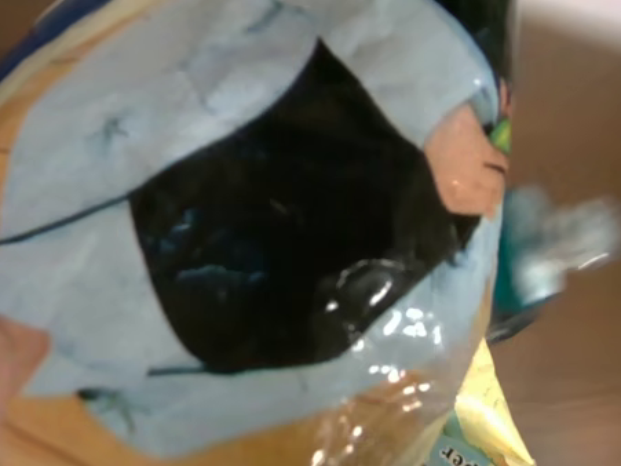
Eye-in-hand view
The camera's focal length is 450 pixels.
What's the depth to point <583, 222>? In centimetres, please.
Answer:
about 22.5 cm
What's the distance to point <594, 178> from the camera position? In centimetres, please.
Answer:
about 47.5 cm
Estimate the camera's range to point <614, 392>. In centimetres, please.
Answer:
about 43.6 cm
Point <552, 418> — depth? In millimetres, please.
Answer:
about 405 mm
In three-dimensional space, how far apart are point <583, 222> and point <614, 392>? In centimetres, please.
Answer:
about 31.8 cm
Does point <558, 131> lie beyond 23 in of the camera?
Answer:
no
